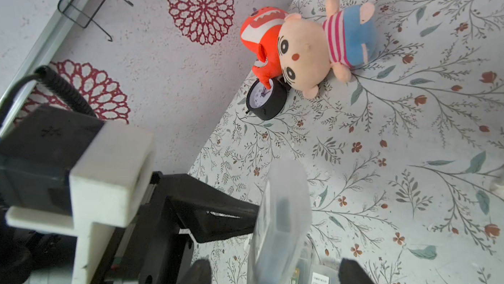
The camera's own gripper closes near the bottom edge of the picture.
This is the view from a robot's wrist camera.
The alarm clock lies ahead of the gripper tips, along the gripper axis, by 43 centimetres.
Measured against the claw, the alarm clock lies left.
